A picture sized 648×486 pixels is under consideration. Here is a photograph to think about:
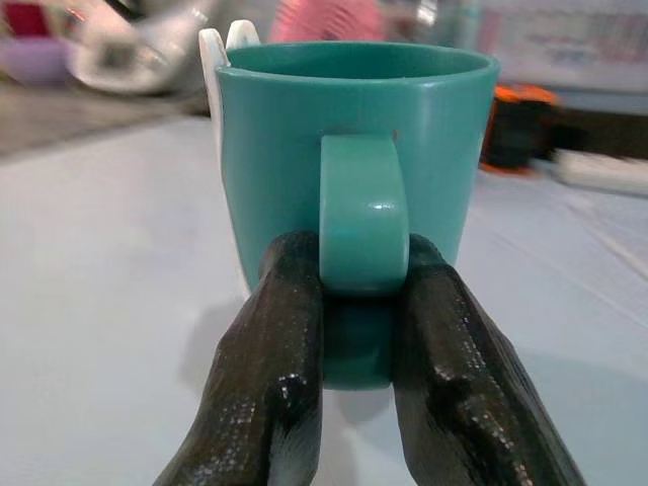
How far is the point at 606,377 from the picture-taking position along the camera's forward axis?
0.17 metres

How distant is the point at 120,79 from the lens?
2.466 feet

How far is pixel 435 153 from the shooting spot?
0.10m

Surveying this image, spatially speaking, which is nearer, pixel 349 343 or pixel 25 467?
pixel 349 343

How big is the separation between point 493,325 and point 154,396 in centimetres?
13.1

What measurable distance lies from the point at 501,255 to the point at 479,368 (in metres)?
0.23

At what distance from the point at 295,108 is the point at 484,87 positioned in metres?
0.05

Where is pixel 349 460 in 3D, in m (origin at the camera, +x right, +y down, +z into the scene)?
(0.008, 0.072, 0.131)

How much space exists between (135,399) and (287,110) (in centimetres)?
12.2

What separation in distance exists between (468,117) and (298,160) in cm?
4.3

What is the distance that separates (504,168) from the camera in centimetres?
42.8

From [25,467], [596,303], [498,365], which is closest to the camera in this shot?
[498,365]

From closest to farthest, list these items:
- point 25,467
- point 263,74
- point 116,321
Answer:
point 263,74 → point 25,467 → point 116,321

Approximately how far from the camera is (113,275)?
22.7 centimetres

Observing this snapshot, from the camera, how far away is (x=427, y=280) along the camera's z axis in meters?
0.07

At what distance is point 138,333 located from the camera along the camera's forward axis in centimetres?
18.3

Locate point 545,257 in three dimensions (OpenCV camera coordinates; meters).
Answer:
(0.145, 0.014, 0.271)

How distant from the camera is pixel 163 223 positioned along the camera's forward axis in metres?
0.29

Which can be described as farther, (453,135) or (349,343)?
(453,135)

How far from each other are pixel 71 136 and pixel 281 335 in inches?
22.29

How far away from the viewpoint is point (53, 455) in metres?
0.13

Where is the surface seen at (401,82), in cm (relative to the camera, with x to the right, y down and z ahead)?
(1.6, -3.1, 8.4)

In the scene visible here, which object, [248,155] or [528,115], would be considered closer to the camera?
[248,155]
